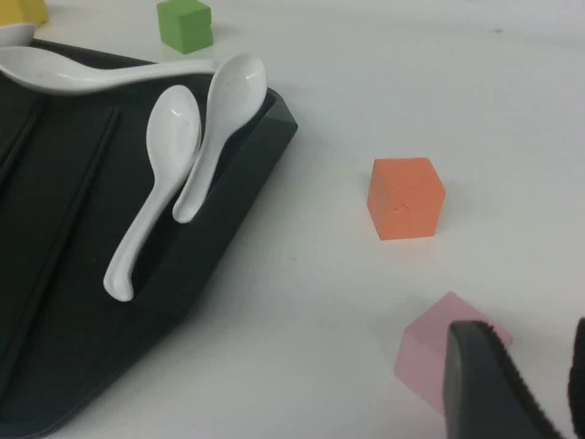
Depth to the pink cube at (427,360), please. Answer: Roughly 0.244 meters
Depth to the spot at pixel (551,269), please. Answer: Roughly 0.318 meters
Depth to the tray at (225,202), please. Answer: Roughly 0.319 meters
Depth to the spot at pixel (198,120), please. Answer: Roughly 0.370 meters
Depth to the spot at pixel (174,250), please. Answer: Roughly 0.288 meters
